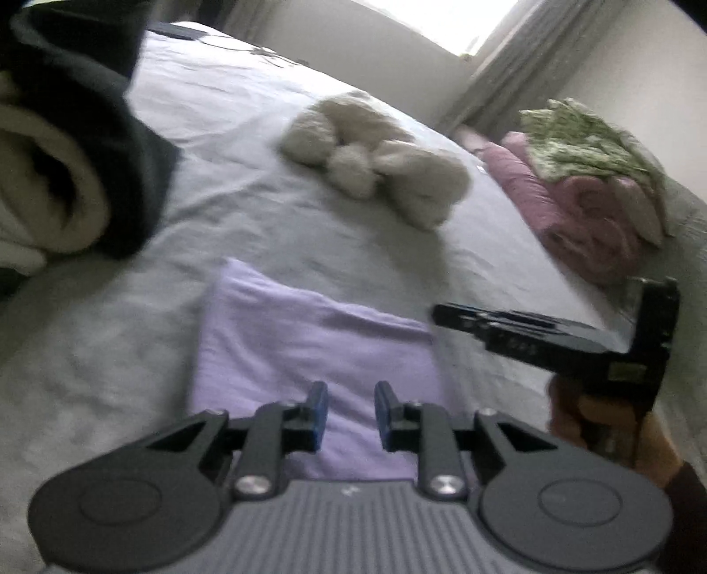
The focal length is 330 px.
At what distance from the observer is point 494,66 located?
1.584m

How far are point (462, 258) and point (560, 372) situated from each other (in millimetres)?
315

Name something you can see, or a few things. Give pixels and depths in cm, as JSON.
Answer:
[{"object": "bed", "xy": [274, 230], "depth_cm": 29.1}]

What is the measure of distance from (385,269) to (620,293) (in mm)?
1159

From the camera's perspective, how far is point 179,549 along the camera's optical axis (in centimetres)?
4.0

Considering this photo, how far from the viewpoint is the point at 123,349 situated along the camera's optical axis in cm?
15.4

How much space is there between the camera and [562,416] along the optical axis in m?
0.209

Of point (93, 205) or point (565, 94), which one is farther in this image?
point (565, 94)

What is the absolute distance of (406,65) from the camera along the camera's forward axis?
174.8 cm

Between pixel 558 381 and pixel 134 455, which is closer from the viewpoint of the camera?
pixel 134 455

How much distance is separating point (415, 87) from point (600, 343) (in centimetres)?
228.6

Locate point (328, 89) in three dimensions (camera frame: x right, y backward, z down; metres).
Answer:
(-0.065, -0.854, -0.682)

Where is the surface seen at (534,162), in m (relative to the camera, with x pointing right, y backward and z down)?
(0.617, -0.906, -0.501)

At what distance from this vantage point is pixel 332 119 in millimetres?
430

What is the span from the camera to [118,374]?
0.145 metres

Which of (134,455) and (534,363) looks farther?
(534,363)

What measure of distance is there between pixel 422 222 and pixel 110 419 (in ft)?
1.414

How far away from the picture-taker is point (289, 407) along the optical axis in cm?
10.2
